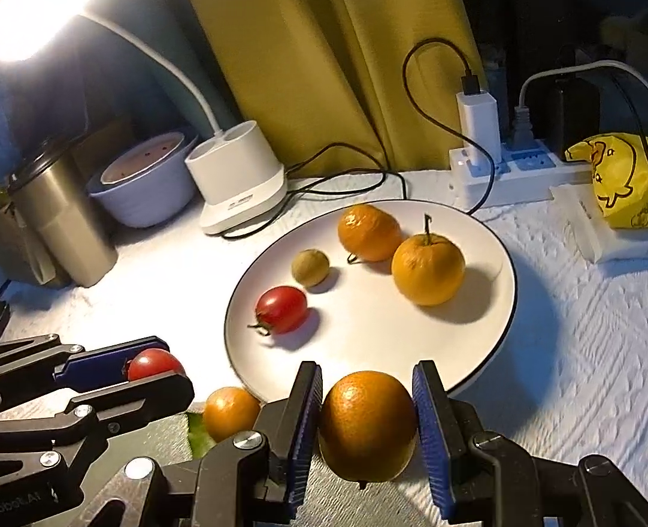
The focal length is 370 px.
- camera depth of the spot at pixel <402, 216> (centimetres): 26.6
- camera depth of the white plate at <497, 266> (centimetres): 20.2
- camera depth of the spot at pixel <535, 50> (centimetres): 26.9
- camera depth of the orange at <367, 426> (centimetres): 9.5
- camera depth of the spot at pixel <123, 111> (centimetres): 46.1
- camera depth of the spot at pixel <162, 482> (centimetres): 6.7
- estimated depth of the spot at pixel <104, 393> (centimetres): 11.8
